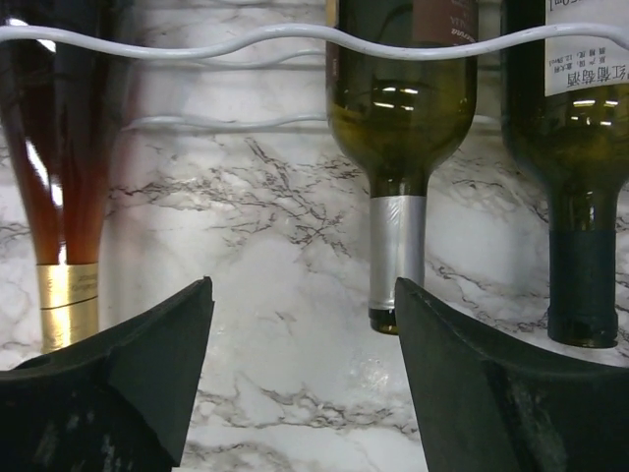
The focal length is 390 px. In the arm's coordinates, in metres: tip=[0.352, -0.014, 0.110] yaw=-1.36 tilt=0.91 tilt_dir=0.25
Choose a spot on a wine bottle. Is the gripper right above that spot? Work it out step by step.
Wine bottle: at (400, 115)
Where the gripper would land: (316, 276)
Error right in the image ≈ 0.044 m
Error up in the image ≈ 0.076 m
Image right, in the arm's axes = (cos(yaw), sin(yaw)) = (cos(-1.36), sin(-1.36)) = (0.209, -0.978)
Image up, in the arm's axes = (-sin(yaw), cos(yaw)) = (0.978, 0.209)
Move = error right · image right + error up · image up = 0.044 · (0.209, -0.978) + 0.076 · (0.978, 0.209) = (0.084, -0.027) m
Target = tip + move = (0.352, -0.014) + (0.084, -0.027) = (0.436, -0.041) m
Distance to move = √(0.084² + (-0.027)²) = 0.088 m
Lined up (within 0.02 m)? 0.088 ≥ 0.02, so no
